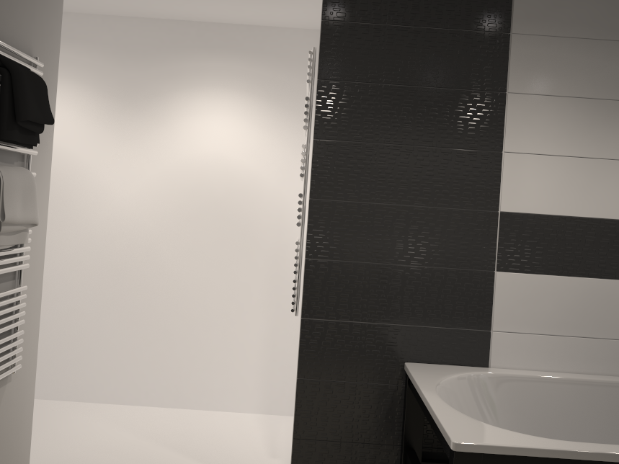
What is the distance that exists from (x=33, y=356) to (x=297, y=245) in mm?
1272

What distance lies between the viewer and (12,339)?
2.64 metres

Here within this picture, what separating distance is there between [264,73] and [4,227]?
2254 millimetres

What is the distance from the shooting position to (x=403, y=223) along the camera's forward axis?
299 centimetres

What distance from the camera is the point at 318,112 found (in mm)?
2965

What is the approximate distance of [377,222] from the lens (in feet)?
9.80

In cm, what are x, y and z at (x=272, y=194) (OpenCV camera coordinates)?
(-25, -25, 417)

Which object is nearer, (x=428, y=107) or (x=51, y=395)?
(x=428, y=107)

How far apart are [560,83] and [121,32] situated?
275 centimetres

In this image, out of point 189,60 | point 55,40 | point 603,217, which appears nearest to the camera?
point 55,40

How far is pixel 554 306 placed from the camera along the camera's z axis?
3.00m

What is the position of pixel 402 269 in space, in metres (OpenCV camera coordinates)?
(0.43, 0.17, 3.00)

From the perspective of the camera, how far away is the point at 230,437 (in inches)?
149

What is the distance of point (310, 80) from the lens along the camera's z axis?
9.93 feet

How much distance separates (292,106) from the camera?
4145mm

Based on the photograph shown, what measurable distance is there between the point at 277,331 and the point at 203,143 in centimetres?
132

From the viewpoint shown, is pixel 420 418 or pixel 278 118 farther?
pixel 278 118

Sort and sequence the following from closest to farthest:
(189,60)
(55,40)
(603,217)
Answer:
(55,40) < (603,217) < (189,60)

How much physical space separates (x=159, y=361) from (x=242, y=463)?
107 centimetres

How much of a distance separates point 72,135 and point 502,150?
2.73 m

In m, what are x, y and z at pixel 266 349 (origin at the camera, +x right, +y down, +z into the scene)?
(-0.28, 0.76, 4.22)

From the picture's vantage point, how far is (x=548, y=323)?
3.01 m

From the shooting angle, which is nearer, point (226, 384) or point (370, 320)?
point (370, 320)
